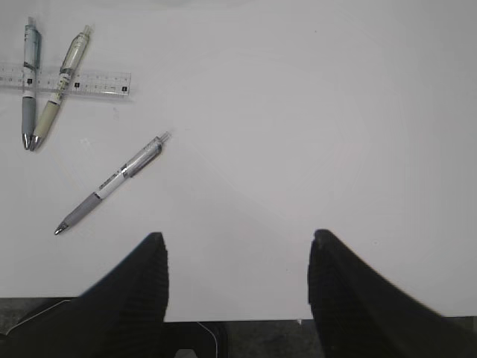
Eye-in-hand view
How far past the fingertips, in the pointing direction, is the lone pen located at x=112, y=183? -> About 235 mm
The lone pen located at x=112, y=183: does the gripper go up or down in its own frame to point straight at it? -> Down
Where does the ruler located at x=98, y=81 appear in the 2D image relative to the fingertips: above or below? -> Above
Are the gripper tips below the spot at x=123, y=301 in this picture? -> No
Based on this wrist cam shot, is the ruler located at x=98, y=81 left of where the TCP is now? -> Yes
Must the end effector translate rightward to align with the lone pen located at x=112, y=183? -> No
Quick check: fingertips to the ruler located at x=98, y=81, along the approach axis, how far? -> About 299 mm
